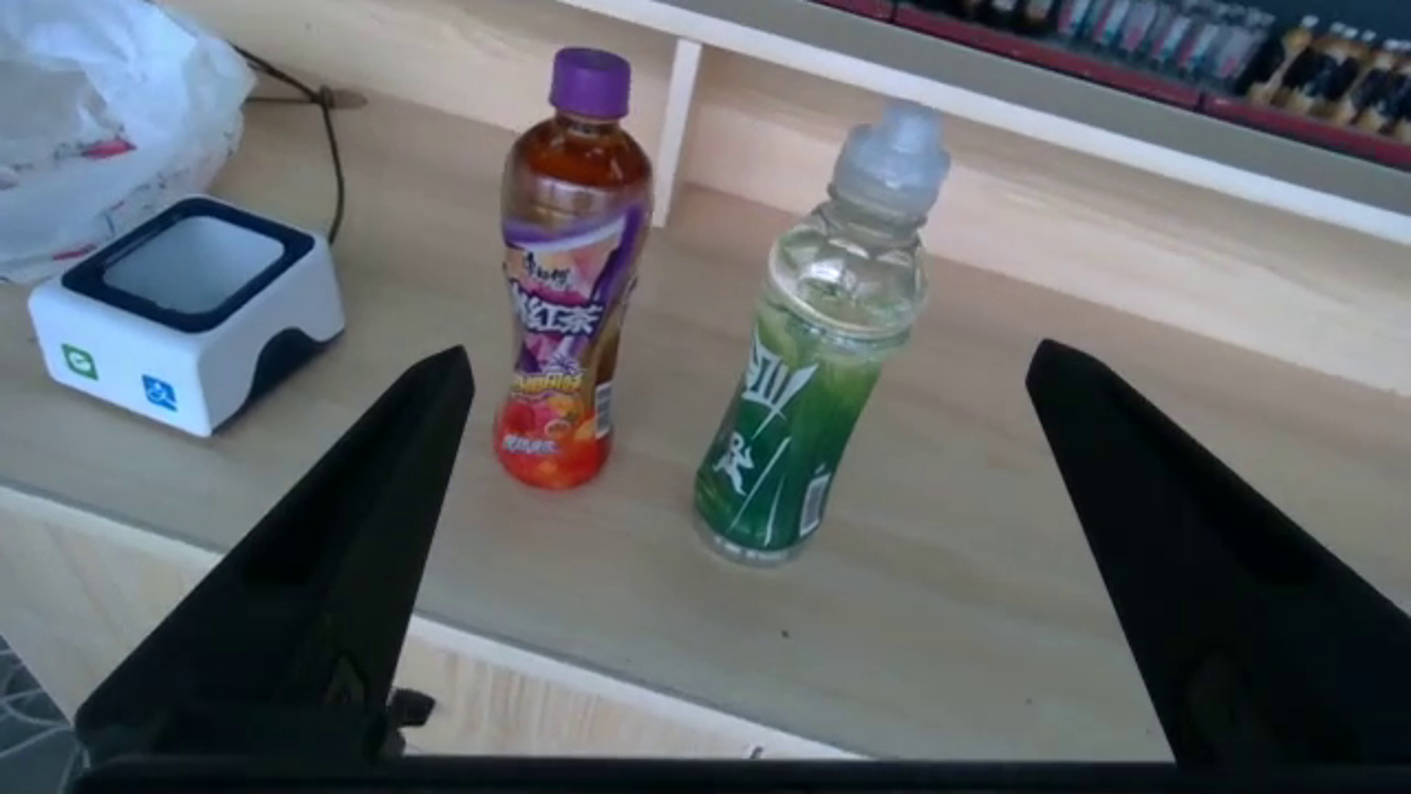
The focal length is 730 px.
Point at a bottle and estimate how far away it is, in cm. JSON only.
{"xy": [576, 197], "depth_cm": 27.6}
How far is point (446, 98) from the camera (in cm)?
72.5
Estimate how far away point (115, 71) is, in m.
0.575
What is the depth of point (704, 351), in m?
0.523
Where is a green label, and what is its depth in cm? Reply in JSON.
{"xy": [766, 470], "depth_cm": 33.7}
